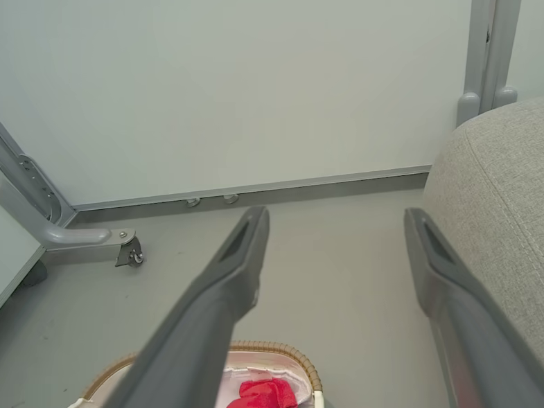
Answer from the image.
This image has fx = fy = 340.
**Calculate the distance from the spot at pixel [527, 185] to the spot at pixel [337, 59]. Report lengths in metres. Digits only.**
0.419

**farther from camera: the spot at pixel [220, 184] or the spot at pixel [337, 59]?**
spot at pixel [220, 184]

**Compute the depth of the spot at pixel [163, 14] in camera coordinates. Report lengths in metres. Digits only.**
0.581

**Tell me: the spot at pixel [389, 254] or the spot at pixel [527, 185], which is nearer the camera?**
spot at pixel [527, 185]

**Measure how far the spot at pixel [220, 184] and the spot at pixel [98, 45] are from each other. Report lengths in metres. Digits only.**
0.352

